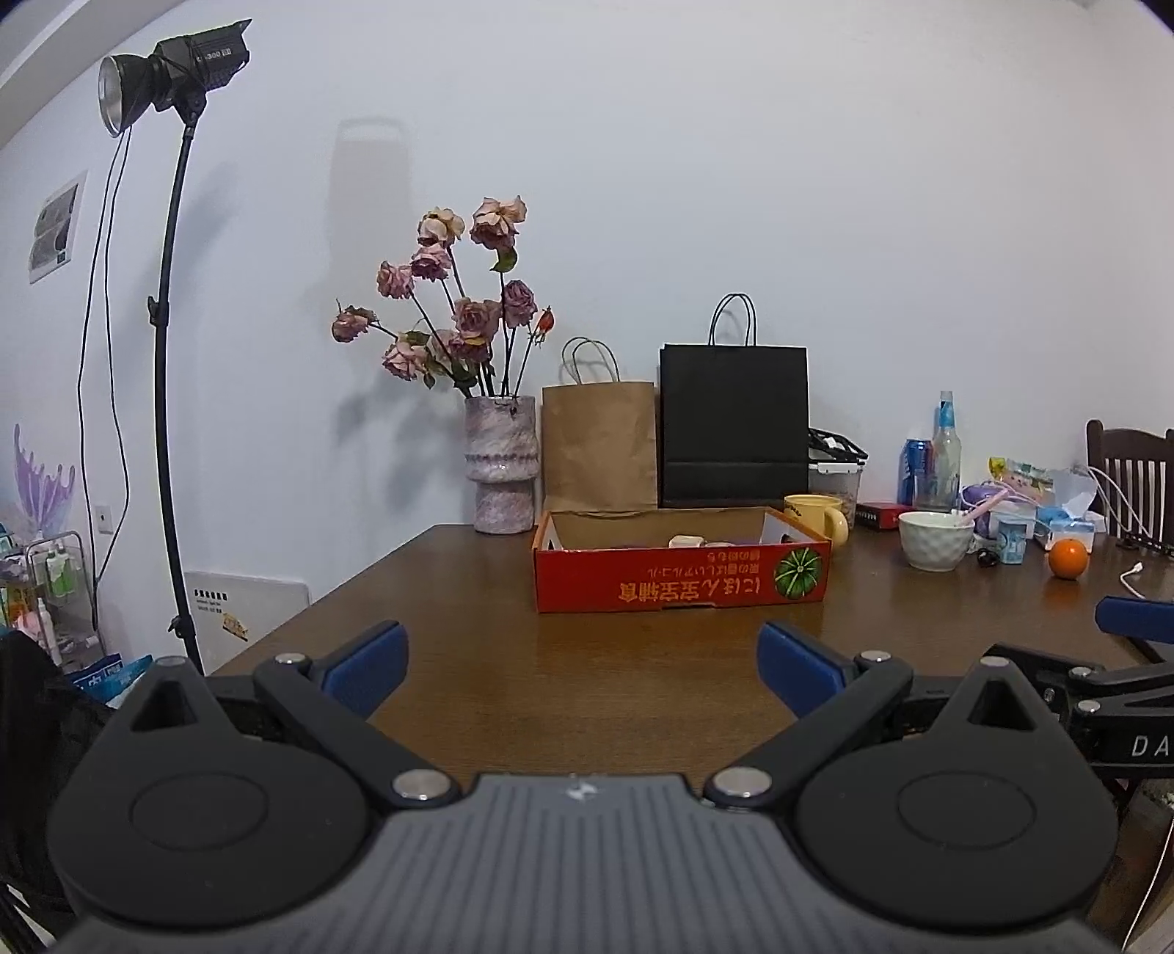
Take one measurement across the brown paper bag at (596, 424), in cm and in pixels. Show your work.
Real span ≈ 20.6 cm
Edges: (542, 425), (655, 423)
Span in the image = √((655 − 542)² + (425 − 423)²) = 113 px
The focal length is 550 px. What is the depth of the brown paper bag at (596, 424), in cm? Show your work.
Depth = focal length × real span / span in the image = 550 × 20.6 / 113 = 100.3 cm
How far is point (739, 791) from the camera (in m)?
0.058
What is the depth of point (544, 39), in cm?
91.1
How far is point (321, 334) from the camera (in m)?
1.046
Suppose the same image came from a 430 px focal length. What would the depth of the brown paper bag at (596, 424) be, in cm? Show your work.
Depth = focal length × real span / span in the image = 430 × 20.6 / 113 = 78.4 cm
